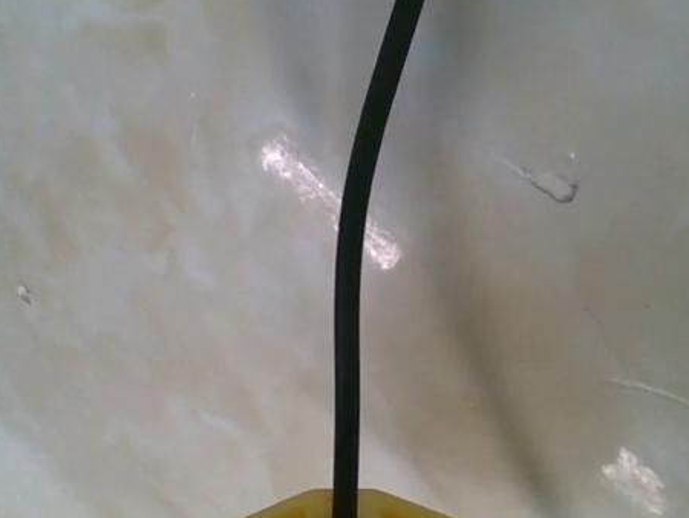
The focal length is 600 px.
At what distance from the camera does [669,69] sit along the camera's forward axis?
71mm

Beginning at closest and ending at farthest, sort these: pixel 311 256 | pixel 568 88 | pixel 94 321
pixel 568 88
pixel 311 256
pixel 94 321

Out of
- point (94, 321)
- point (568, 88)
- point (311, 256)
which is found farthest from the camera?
point (94, 321)

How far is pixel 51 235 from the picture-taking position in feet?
0.382

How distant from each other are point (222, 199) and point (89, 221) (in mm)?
30

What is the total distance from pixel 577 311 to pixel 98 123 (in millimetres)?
83

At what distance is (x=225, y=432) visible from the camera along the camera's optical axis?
0.381 feet

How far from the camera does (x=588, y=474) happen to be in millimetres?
90

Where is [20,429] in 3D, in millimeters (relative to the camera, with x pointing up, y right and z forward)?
(-41, -78, 141)

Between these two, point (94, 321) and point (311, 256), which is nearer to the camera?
point (311, 256)

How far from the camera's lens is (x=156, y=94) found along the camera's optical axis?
0.319ft

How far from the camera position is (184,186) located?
101 millimetres

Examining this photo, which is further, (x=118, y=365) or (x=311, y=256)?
(x=118, y=365)

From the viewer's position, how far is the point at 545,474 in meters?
0.093

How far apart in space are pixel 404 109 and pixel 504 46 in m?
0.015

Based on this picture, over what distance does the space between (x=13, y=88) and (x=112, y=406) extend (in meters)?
0.065

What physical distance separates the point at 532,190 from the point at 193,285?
6.0cm

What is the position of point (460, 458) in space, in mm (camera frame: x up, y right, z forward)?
(-33, 19, 98)

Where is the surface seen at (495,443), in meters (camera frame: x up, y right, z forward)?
(-0.029, 0.024, 0.094)

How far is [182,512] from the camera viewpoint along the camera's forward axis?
0.129 m

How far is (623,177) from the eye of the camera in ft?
0.249

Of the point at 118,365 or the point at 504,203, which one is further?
the point at 118,365

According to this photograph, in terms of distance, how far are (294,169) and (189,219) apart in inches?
0.89
